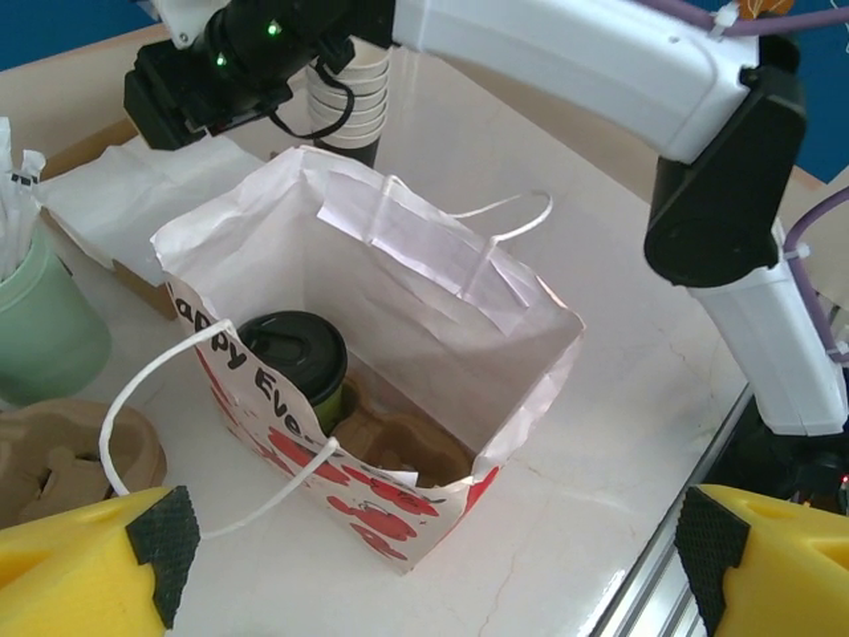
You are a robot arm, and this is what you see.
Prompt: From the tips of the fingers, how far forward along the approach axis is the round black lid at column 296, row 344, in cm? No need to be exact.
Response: 28 centimetres

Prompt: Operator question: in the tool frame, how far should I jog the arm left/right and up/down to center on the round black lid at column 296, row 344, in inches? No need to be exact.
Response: Left: 4 inches, then down: 5 inches

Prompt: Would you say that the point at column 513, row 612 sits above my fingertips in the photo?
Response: No

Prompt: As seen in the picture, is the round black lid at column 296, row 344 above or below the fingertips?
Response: Above

